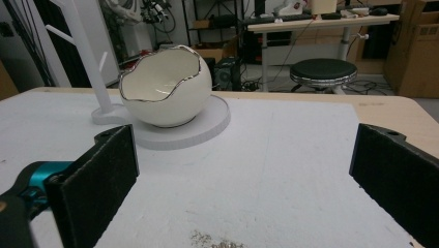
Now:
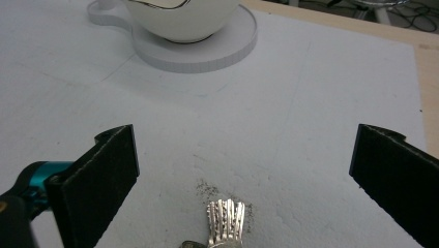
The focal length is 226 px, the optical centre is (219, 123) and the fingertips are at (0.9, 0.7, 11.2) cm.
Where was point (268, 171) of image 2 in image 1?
[253, 213]
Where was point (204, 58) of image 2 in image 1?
[189, 135]
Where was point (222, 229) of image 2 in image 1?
out of view
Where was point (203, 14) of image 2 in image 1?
[184, 102]
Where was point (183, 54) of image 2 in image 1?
[172, 134]
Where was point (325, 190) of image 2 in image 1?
[306, 221]
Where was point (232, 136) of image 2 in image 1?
[218, 191]
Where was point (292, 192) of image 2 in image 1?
[277, 227]
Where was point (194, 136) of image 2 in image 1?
[185, 196]
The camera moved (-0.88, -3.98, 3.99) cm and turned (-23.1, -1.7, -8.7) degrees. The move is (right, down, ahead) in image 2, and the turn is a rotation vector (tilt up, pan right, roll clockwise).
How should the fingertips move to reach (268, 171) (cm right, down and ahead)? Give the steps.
In image 1: (253, 213)
Lens distortion: small
Without the rotation = (253, 213) rotated by (23.1, 1.7, 8.7) degrees = (251, 122)
Shift in y = 122 − 171 = -49 px
Pixels from centre = 122 − 123 = -1 px
Depth = (focal length × move down − pixels from centre × move ahead) / shift = (226 × (-3.98) − (-1) × 3.99) / (-49) = (-899.48 − (-3.99)) / (-49) = -895.49 / (-49) = 18.3 cm
Right of the camera = (x − centre x) × depth / focal length = (268 − 219) × 18.3 / 226 = 4.0 cm
Down from the camera = (y − centre y) × depth / focal length = (171 − 123) × 18.3 / 226 = 3.9 cm
Offset = (right, down, depth) − fingertips = (4.0, 3.9, 18.3) − (0.9, 0.7, 11.2) = (3.1, 3.2, 7.1) cm
Would closing now pinch that exact spot? no
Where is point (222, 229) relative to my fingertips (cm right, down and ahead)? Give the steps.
In image 1: out of view, so can't triangulate
Depth by eye ≈ 16.0 cm
Right of the camera = (x − centre x) × depth / focal length = (222 − 219) × 16.0 / 226 = 0.2 cm
Down from the camera = (y − centre y) × depth / focal length = (229 − 123) × 16.0 / 226 = 7.5 cm
Offset = (right, down, depth) − fingertips = (0.2, 7.5, 16.0) − (0.9, 0.7, 11.2) = (-0.7, 6.8, 4.8) cm
Would closing now pinch that exact spot? no
